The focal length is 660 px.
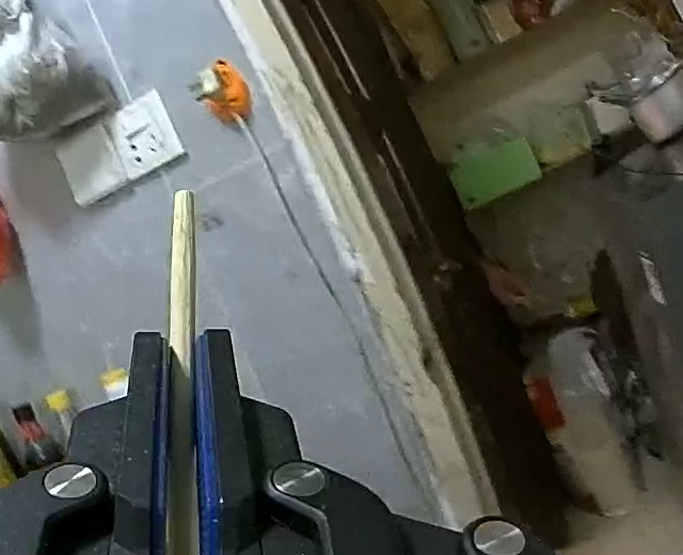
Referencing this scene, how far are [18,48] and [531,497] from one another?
1498 mm

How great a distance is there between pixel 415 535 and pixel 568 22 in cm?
204.4

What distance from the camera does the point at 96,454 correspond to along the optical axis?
0.287 feet

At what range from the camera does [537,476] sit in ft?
5.179

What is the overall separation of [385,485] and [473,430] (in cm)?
12.7

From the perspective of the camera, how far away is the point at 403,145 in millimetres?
1547

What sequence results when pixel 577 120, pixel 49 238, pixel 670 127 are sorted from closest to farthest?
pixel 49 238 < pixel 670 127 < pixel 577 120

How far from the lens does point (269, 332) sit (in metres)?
0.777

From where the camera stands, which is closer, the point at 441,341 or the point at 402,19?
the point at 441,341

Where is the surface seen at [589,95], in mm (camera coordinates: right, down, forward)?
(772, -506, 1832)

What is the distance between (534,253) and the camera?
191.0cm

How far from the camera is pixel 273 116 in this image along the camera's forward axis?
72.3cm

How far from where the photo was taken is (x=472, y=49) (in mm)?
1860

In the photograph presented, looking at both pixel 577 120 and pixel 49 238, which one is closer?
pixel 49 238

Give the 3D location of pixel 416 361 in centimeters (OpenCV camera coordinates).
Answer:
(8.9, 9.6, 75.1)

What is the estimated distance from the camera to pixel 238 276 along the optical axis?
0.769 meters

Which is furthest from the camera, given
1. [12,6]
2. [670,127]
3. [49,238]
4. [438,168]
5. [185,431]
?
[438,168]

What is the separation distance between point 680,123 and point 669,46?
57.1 centimetres

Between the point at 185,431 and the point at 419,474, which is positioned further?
the point at 419,474

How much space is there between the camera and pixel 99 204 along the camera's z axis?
0.794m

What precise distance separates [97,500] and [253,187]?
2.241 ft

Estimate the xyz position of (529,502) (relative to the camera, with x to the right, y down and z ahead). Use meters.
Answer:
(0.498, 0.566, 1.551)

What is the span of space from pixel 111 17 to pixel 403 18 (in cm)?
132.7
